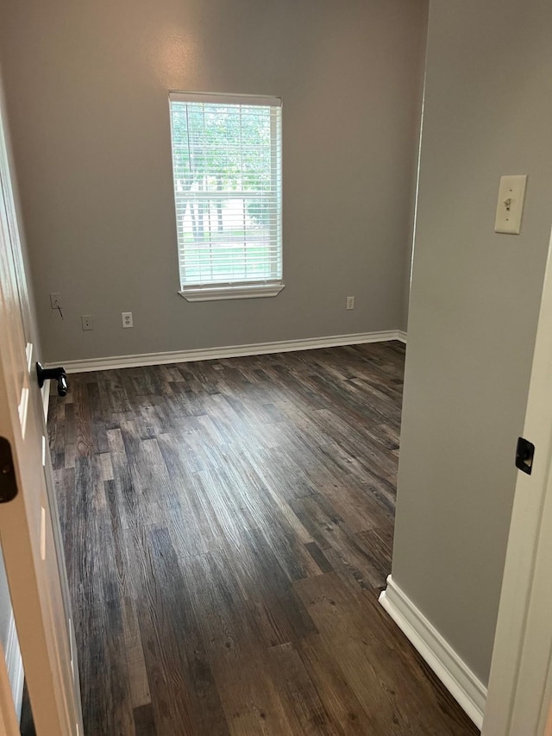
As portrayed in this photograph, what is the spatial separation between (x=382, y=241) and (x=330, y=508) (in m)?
3.11

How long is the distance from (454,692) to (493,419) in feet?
2.65

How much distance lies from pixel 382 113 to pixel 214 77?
145cm

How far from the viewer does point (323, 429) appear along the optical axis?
3.30 metres

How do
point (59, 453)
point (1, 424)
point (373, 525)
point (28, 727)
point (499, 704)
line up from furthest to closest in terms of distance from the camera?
point (59, 453)
point (373, 525)
point (28, 727)
point (499, 704)
point (1, 424)

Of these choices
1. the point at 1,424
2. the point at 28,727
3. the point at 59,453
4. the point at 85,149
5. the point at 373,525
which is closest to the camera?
the point at 1,424

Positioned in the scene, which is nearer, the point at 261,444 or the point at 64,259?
the point at 261,444

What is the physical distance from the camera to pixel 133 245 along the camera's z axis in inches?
166

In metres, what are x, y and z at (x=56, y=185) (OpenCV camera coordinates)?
(-1.58, -1.32, 3.95)

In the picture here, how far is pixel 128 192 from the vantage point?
411 cm

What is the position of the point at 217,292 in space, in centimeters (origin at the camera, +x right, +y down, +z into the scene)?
(-48, -62, 455)

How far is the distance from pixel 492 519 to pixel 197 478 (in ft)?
5.46

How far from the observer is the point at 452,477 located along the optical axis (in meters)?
1.51

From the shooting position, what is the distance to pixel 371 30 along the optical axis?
4.36 m

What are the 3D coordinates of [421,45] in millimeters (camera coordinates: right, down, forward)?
(1197, -2656, 4520)

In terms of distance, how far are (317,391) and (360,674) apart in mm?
2434

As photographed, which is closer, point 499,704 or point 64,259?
point 499,704

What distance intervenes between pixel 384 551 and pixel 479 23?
5.80ft

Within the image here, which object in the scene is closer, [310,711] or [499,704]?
[499,704]

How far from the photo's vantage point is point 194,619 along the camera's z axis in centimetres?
183

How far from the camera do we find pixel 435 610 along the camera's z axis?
5.37ft

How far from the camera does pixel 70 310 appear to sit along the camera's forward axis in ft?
13.8

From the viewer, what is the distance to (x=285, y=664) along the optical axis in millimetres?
1648
